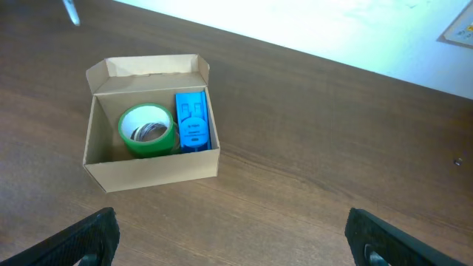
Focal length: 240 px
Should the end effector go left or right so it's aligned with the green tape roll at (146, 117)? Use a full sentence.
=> Measured against the claw, the green tape roll at (146, 117) lies left.
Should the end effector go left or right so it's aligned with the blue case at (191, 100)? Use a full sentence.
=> Measured against the claw, the blue case at (191, 100) lies left.
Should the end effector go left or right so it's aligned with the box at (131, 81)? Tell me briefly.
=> Measured against the claw, the box at (131, 81) lies left.
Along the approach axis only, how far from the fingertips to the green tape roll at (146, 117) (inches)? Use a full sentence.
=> The gripper's remaining advance to be level with the green tape roll at (146, 117) is 13.7 in.
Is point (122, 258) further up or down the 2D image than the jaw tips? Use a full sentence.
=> Point (122, 258) is further down in the 2D image.
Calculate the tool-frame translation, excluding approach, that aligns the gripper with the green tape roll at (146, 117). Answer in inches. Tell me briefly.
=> Move 6.6 in to the left and 3.6 in down.
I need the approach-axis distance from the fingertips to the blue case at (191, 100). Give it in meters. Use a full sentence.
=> The forward offset of the blue case at (191, 100) from the gripper's fingertips along the gripper's pointing direction is 0.346 m.
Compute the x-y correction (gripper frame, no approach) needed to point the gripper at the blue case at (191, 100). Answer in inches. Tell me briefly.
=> Move 3.2 in to the left and 2.3 in down.
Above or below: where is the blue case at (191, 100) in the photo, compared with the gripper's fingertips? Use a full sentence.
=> The blue case at (191, 100) appears above the gripper's fingertips in the photo.
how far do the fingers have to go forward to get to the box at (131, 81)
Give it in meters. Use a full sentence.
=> In the gripper's forward direction, the gap from the tips to the box at (131, 81) measures 0.367 m.
